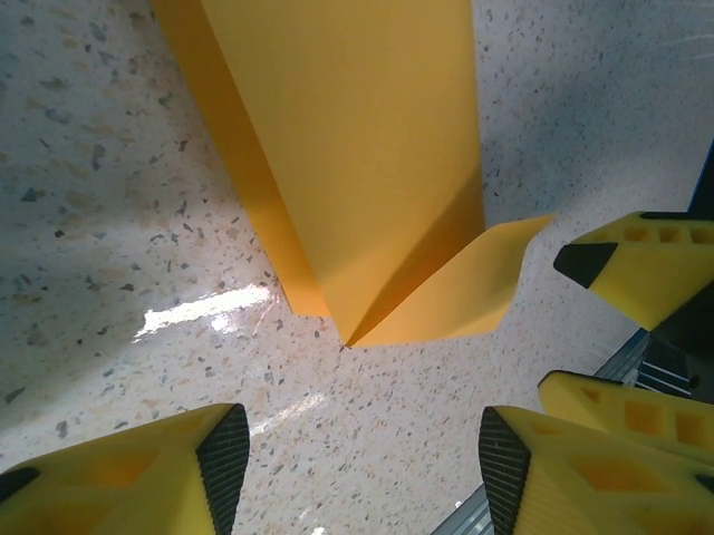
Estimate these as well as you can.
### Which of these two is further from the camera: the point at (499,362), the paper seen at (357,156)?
The point at (499,362)

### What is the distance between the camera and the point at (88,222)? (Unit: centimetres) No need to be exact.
9 cm

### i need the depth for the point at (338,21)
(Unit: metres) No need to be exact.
0.10 m

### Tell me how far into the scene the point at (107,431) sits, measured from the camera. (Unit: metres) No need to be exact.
0.11 m

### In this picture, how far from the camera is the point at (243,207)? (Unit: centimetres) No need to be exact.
11 cm

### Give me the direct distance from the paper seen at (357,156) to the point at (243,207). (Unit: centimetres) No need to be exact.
3 cm

